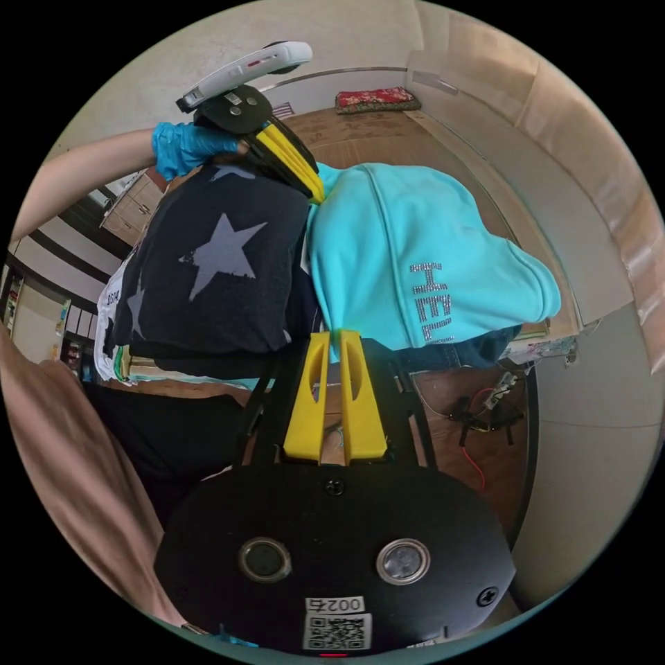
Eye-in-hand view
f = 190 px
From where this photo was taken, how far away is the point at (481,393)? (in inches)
33.6 in
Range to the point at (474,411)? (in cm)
84.1 cm
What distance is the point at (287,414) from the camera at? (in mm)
71 mm
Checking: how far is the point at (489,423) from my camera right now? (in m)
0.787 m
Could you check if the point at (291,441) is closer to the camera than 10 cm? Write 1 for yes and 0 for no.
1
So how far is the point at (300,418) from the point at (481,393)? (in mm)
1161 mm
